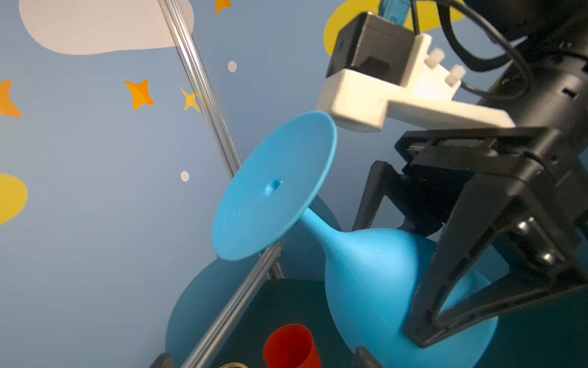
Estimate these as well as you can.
[request] how far is the spot at (446, 269) from the spot at (57, 67) in real life
[reply] Roughly 60.2cm in a straight line.
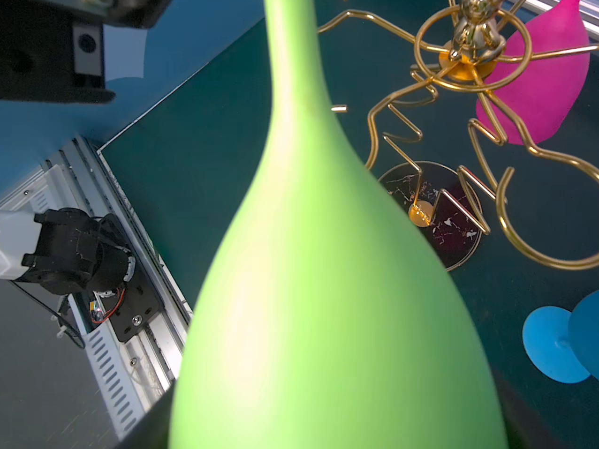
[request] how far is the spot at (25, 310) from the spot at (49, 318) in real life
[reply] Roughly 5.3cm in a straight line.
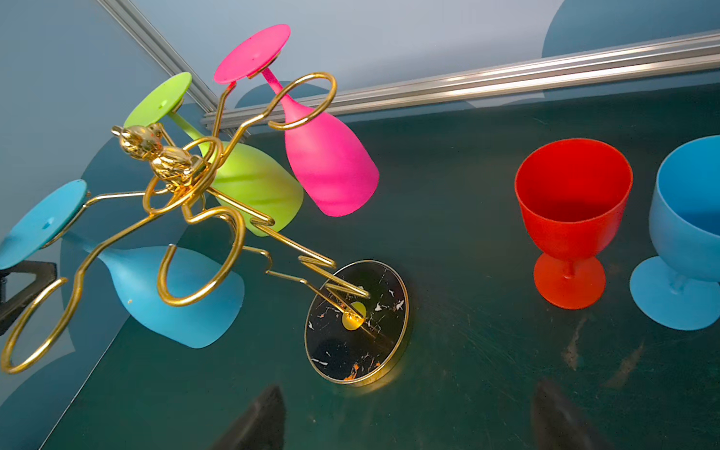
[request] how far is the spot at (700, 267) from the spot at (509, 240) in real life
[reply] Roughly 21.3cm in a straight line.
